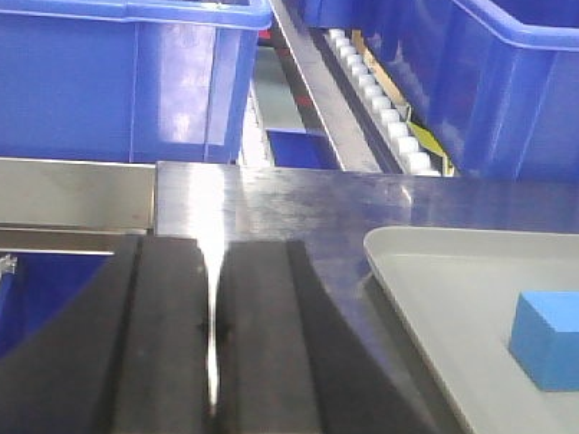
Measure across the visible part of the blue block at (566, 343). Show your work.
Real size ≈ 4.6 cm
Endpoints: (566, 292), (566, 390)
Size in the image = 390 - 292 = 98 px
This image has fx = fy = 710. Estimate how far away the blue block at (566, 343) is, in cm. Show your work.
Distance from the camera = focal length · real size / size in the image = 710 · 4.6 / 98 = 33.3 cm
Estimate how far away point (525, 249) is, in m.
0.470
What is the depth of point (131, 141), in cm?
60.9
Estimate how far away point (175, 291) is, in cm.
10.2
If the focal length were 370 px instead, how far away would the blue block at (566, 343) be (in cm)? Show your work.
Distance from the camera = focal length · real size / size in the image = 370 · 4.6 / 98 = 17.4 cm
